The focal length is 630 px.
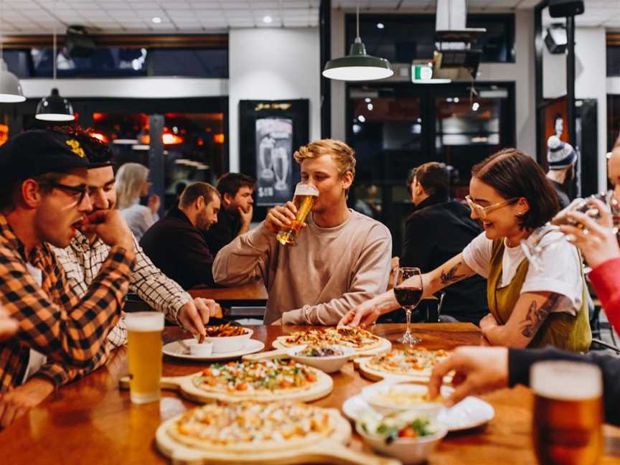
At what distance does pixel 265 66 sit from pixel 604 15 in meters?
4.23

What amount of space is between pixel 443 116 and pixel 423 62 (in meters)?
0.78

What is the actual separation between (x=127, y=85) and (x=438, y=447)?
824 cm

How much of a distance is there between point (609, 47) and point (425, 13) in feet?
8.15

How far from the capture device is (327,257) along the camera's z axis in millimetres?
2924

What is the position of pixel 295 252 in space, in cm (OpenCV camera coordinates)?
(-7, 9, 294)

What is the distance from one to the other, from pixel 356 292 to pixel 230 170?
19.4ft

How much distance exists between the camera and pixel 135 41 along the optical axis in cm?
852

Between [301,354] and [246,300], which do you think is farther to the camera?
[246,300]

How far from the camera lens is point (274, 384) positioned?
1.49 meters

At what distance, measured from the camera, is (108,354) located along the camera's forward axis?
2.00m

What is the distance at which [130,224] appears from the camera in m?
6.43

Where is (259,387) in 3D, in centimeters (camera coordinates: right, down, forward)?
(-12, 36, 148)

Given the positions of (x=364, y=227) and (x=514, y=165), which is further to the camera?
(x=364, y=227)

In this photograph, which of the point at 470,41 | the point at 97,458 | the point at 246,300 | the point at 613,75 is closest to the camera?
the point at 97,458

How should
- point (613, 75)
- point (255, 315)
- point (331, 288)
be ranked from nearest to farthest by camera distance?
point (331, 288)
point (255, 315)
point (613, 75)

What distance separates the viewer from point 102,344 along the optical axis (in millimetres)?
1915

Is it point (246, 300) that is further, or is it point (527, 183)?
point (246, 300)

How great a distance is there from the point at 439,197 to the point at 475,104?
393 cm

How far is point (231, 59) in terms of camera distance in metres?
8.34

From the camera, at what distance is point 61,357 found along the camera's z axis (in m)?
1.55

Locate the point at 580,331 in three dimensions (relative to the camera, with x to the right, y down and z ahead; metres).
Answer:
(0.92, 0.34, 2.15)

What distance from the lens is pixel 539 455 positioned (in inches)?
37.6
